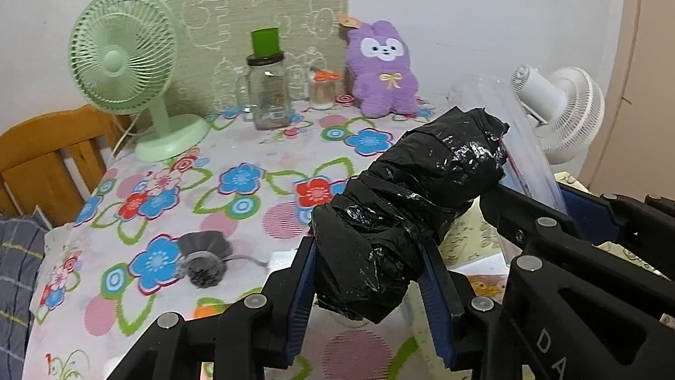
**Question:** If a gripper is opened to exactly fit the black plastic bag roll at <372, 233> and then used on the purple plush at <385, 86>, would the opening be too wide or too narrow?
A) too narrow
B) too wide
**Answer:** A) too narrow

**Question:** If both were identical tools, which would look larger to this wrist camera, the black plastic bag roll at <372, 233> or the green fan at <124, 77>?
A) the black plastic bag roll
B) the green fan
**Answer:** A) the black plastic bag roll

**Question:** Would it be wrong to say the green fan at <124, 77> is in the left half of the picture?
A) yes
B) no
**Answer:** B) no

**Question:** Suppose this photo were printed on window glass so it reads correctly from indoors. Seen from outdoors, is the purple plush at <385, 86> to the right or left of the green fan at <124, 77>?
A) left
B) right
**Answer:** A) left

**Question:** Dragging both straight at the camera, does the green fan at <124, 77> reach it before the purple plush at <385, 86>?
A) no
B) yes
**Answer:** B) yes

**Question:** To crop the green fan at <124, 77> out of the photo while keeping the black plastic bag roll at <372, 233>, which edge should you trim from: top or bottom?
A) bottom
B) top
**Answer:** B) top

